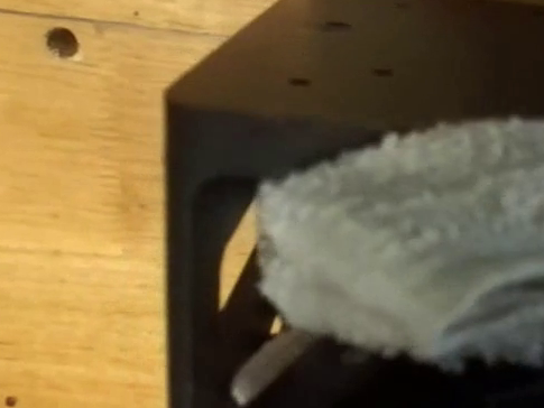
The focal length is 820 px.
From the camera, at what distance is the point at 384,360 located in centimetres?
11.9

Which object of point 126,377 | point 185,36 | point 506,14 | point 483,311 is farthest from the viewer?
point 126,377

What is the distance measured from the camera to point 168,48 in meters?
0.261

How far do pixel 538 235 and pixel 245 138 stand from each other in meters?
0.039

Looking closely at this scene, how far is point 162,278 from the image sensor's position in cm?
29.2

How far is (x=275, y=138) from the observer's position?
0.107 meters

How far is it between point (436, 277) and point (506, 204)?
0.040 ft

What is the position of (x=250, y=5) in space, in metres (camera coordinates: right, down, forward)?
(-0.006, -0.059, 0.250)

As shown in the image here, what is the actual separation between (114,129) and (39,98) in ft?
0.079

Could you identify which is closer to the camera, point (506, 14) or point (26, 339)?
point (506, 14)

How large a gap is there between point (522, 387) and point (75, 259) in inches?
8.55

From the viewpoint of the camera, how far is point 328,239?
0.102m

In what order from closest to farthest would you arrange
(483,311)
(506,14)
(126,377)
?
(483,311) → (506,14) → (126,377)

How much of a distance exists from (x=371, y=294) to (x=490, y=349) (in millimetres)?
16

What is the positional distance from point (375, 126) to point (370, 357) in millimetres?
36

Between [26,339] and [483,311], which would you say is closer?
[483,311]

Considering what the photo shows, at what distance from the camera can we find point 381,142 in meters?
0.103

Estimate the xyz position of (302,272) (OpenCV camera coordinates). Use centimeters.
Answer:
(0.4, 0.9, 10.5)

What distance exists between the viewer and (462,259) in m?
0.096

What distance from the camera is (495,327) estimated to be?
0.094 meters

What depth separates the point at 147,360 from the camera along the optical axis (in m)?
0.306

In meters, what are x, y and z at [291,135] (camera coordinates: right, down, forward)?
(0.003, -0.009, 0.106)
